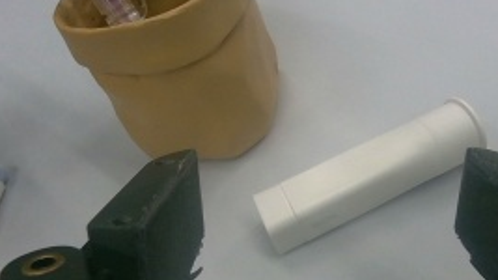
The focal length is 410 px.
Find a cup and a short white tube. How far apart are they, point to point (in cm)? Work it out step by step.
Cup: at (187, 77), depth ≈ 14.6 cm
Short white tube: at (368, 174), depth ≈ 14.8 cm
Offset in the image plane ≈ 7.4 cm
Depth offset = 14.8 − 14.6 = 0.2 cm
Straight-line distance = √(offset in the image plane² + depth offset²) = √(7.4² + 0.2²) = 7.4 cm
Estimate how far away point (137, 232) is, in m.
0.07
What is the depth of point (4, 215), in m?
0.19
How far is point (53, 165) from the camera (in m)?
0.21
